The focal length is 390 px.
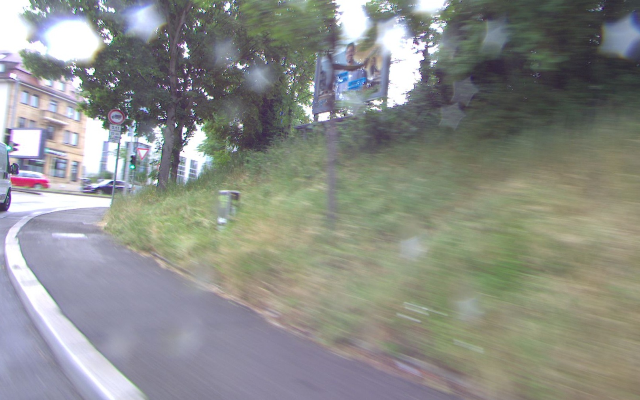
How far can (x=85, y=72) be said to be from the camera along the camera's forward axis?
584 inches

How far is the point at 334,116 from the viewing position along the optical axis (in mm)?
6443

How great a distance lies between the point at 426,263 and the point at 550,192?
7.16 feet

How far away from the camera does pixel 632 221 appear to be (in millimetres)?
4285

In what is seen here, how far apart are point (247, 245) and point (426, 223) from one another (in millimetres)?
3085

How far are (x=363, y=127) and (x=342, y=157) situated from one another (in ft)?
5.66

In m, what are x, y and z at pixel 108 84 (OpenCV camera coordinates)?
(-8.23, -4.33, 15.79)

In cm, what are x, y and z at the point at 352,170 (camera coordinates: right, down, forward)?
(84, -70, 990)

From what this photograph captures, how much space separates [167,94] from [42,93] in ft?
151

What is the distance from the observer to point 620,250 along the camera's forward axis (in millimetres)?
3916

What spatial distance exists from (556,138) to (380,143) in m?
4.84

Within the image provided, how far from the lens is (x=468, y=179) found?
680 cm

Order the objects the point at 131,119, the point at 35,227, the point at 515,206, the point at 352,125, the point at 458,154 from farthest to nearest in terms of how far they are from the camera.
1. the point at 131,119
2. the point at 352,125
3. the point at 35,227
4. the point at 458,154
5. the point at 515,206

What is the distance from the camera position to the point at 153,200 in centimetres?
1368

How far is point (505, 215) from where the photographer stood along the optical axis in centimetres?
483

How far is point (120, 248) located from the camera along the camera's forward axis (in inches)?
315

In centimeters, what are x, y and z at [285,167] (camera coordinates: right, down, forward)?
(-97, -88, 1115)

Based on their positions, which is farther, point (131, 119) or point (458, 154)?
point (131, 119)

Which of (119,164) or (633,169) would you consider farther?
(119,164)

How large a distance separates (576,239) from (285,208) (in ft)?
15.2

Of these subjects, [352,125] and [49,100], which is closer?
[352,125]

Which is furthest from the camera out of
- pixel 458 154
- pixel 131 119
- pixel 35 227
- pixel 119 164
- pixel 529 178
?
pixel 119 164

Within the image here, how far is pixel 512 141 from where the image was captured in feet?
22.8
